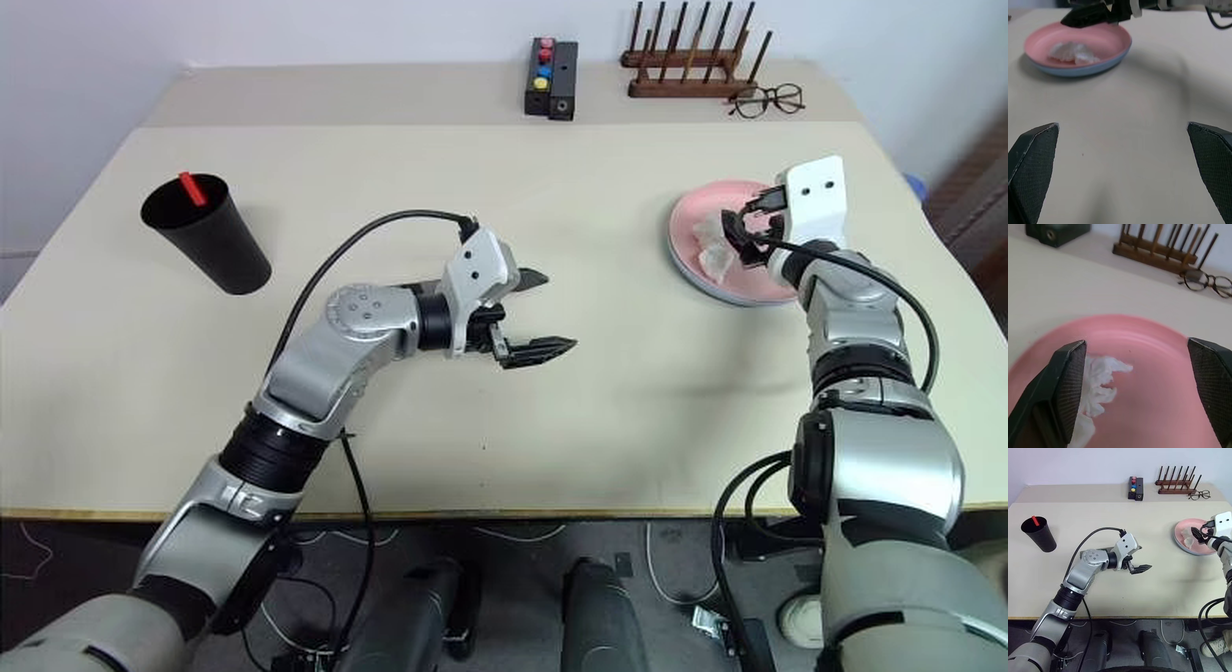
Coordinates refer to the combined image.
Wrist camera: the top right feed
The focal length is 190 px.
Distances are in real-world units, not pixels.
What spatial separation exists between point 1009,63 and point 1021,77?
0.222ft

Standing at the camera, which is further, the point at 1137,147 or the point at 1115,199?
the point at 1137,147

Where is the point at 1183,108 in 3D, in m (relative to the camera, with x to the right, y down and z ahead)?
(0.080, -0.005, 0.241)

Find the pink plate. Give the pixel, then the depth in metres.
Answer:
(1096, 45), 0.367 metres

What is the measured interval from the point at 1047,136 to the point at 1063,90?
20.0 cm

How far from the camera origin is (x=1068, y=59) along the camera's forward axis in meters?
0.306

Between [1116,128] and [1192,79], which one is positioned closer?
[1116,128]

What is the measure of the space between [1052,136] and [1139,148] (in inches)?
4.73

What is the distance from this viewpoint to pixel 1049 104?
0.248 meters

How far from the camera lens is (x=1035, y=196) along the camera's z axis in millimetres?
66

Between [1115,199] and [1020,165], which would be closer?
[1020,165]

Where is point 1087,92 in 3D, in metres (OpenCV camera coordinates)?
(-0.047, -0.029, 0.268)

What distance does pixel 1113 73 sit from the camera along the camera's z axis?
0.994 feet

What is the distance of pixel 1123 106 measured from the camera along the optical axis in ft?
0.802

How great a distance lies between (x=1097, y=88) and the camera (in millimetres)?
273

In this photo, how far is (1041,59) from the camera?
0.315 m

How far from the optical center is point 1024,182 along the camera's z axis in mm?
60

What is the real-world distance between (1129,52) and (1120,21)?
2.91 inches
